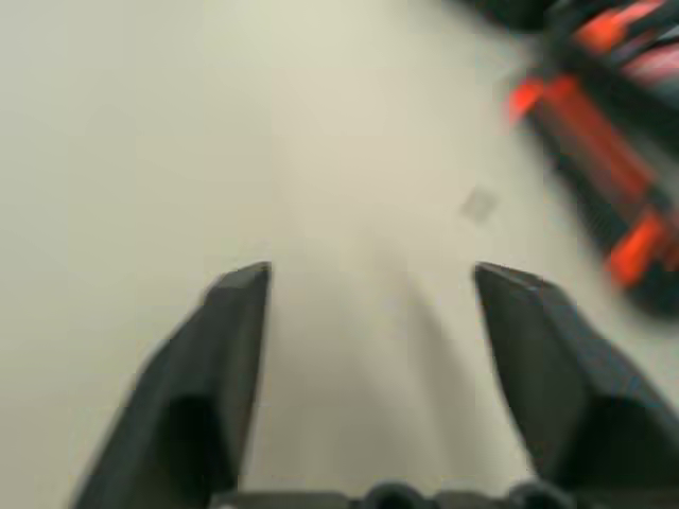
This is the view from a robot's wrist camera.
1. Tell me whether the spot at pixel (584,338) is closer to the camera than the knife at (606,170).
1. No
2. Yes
2
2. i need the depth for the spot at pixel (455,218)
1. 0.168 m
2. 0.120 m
1
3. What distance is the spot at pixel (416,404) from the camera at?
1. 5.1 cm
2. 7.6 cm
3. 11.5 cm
3
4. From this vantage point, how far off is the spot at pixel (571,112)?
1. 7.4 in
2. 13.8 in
1
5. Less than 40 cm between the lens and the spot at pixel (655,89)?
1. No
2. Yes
2
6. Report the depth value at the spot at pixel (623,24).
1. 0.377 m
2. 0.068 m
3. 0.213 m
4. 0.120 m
3
